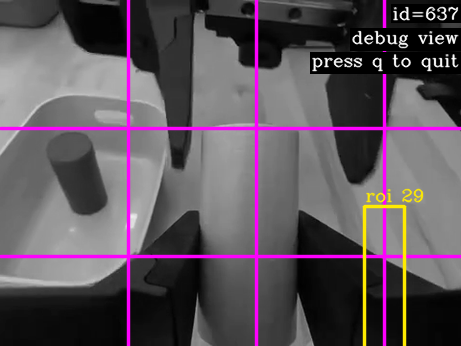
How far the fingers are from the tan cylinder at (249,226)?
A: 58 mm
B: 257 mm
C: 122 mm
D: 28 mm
D
